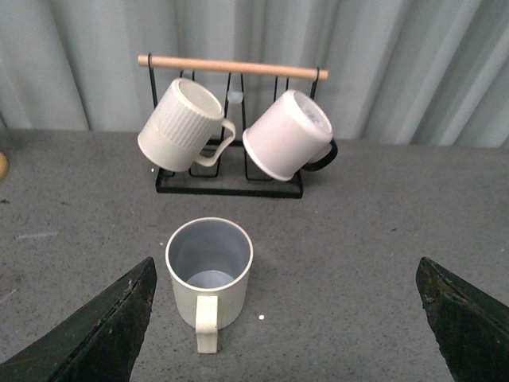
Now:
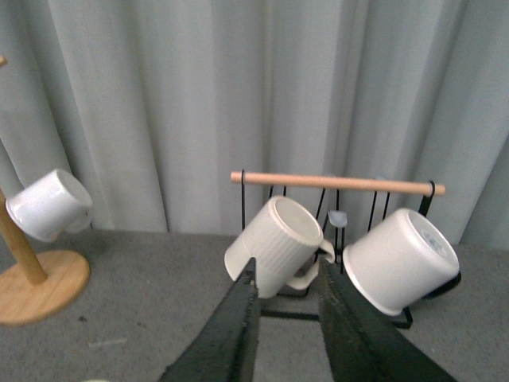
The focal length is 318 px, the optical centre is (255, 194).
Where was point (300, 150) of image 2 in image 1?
[212, 43]
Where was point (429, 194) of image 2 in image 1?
[314, 78]
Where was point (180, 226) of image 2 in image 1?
[101, 124]
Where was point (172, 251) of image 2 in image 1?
[94, 145]
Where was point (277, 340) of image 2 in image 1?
[189, 209]
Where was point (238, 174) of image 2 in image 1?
[145, 57]
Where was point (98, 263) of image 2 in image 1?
[16, 157]
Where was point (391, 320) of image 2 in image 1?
[287, 191]
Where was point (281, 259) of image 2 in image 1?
[185, 132]
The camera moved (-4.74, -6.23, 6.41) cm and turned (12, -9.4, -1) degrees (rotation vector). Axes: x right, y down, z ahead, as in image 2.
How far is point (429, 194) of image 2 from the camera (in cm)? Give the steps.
Same point in image 1: (314, 78)
Lens distortion: small
With the camera's turn undone = (314, 78) rotated by (-12, 9.4, 1) degrees = (367, 147)
Shift in x = 367 - 429 = -62 px
Pixels from centre = 367 - 255 = 112 px
Depth = (focal length * move right - pixels from centre * move ahead) / shift = (318 * (-4.74) - 112 * 6.41) / (-62) = (-1507.32 - 717.92) / (-62) = -2225.24 / (-62) = 35.9 cm
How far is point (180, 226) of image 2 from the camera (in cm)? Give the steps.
Same point in image 1: (101, 124)
Lens distortion: small
With the camera's turn undone = (101, 124) rotated by (-12, 9.4, 1) degrees = (165, 192)
Shift in y = 192 - 226 = -34 px
Pixels from centre = 192 - 194 = -2 px
Depth = (focal length * move down - pixels from centre * move ahead) / shift = (318 * (-6.23) - (-2) * 6.41) / (-34) = (-1981.14 - (-12.82)) / (-34) = -1968.32 / (-34) = 57.9 cm
